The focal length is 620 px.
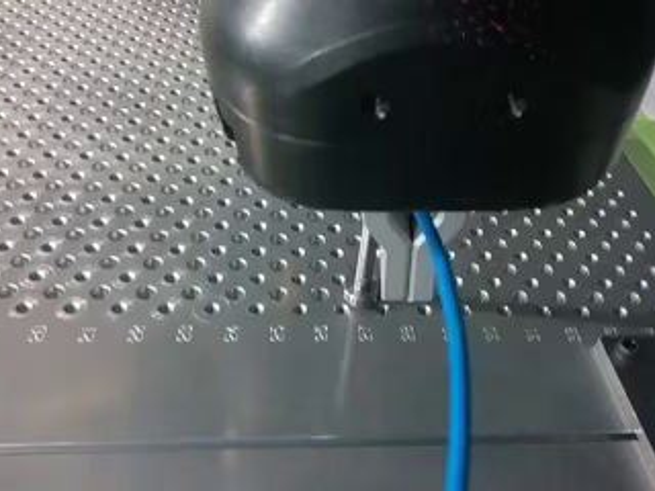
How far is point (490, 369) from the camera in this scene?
0.888ft

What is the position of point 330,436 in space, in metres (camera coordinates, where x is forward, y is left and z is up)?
(0.240, -0.001, -0.074)

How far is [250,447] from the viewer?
0.771 feet

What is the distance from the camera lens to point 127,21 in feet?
1.69

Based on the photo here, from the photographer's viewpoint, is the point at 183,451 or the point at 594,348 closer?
the point at 183,451

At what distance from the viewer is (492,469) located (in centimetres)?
23.4

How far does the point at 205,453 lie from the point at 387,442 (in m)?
0.07

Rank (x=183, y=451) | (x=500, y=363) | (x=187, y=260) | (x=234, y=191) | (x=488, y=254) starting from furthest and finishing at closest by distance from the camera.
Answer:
(x=234, y=191) → (x=488, y=254) → (x=187, y=260) → (x=500, y=363) → (x=183, y=451)

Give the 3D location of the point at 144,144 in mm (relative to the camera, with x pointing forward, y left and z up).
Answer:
(383, 110, 61)

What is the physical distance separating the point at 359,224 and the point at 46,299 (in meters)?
0.16

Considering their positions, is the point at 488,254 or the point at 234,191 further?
the point at 234,191

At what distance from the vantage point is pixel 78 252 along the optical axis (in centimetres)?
30.8

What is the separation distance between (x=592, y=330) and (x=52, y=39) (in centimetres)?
42.4

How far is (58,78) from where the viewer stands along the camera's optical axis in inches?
17.13

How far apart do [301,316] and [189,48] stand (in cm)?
28.6

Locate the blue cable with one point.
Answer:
(453,389)

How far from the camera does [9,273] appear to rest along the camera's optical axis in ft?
0.97

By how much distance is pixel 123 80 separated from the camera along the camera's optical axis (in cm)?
43.9
